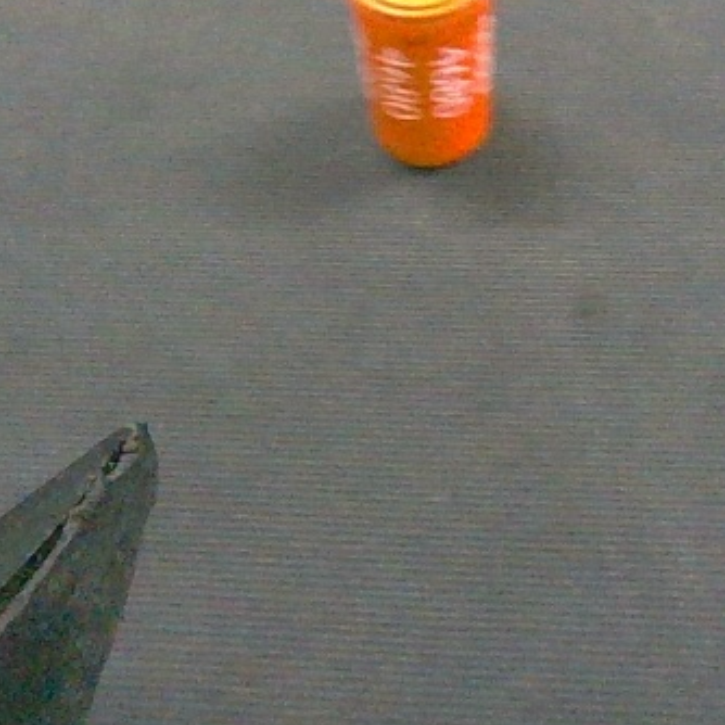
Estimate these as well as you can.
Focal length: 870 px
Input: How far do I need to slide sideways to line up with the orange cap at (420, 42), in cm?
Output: 1.3 centimeters to the left
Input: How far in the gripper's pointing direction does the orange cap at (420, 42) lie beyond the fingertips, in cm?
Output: 17.3 centimeters
